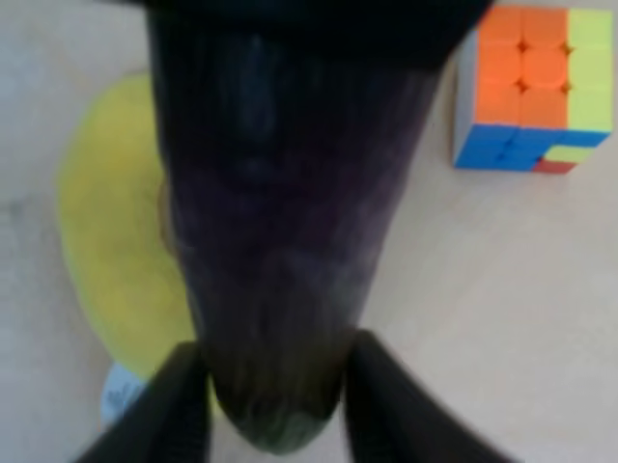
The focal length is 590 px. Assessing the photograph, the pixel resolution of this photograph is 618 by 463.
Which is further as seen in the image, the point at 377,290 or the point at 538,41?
the point at 377,290

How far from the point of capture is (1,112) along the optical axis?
313 millimetres

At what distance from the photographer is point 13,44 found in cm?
32.1

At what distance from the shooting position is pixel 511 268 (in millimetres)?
281

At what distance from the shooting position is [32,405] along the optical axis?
28.2 centimetres

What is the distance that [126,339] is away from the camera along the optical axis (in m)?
0.25

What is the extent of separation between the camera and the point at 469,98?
0.816 feet

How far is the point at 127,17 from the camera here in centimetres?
32.0

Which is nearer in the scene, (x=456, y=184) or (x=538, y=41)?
(x=538, y=41)

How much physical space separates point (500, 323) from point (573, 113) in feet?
0.32

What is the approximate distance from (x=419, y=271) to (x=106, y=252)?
14.2cm

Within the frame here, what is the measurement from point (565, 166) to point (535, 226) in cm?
3.1

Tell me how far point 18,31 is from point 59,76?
0.04 meters

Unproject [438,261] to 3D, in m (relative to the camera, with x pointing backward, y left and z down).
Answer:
(-0.284, -0.060, 0.008)

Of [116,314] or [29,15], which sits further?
[29,15]

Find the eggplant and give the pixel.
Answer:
(281, 241)

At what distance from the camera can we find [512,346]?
0.899 feet

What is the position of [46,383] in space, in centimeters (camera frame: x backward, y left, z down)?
(-28.3, 12.7, 6.6)
